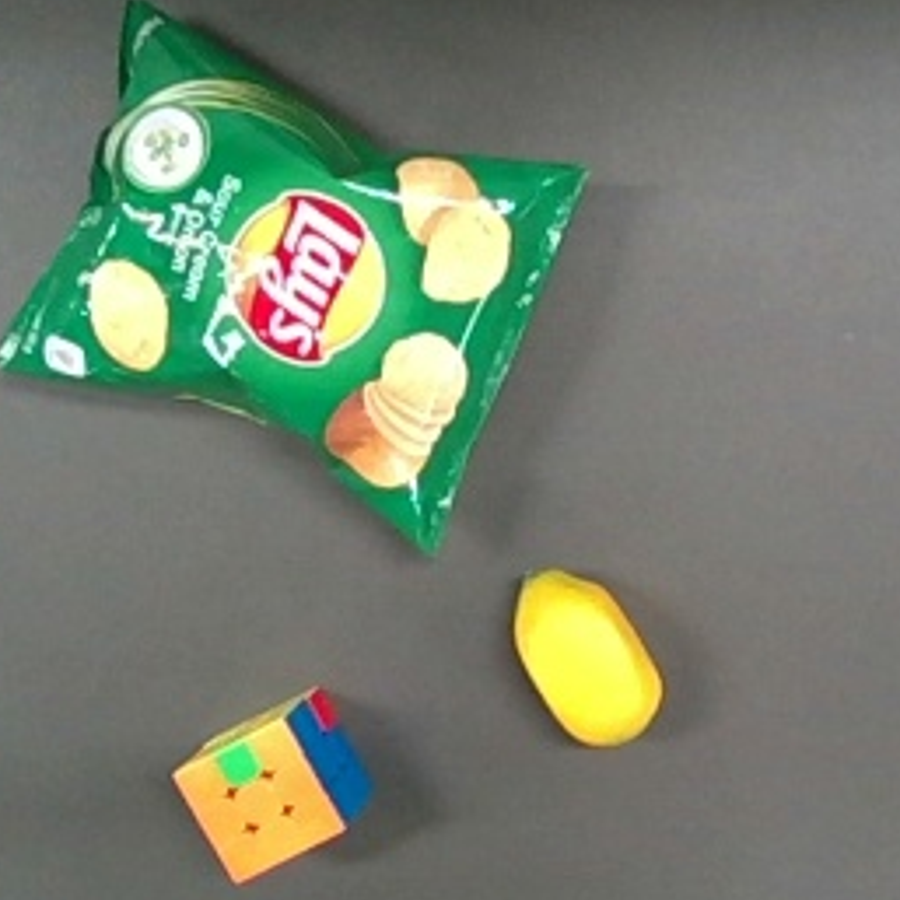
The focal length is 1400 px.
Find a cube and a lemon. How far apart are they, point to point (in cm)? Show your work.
Cube: pixel (274, 789), depth ≈ 56.1 cm
Lemon: pixel (590, 656), depth ≈ 56.2 cm
Difference across the image ≈ 13.8 cm
Depth difference = 56.2 − 56.1 = 0.1 cm
Total distance = √(difference across the image² + depth difference²) = √(13.8² + 0.1²) = 13.8 cm
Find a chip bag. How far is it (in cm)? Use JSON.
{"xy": [288, 313], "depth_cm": 52.7}
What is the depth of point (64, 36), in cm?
55.7
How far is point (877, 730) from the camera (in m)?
0.610
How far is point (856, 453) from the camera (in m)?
0.590
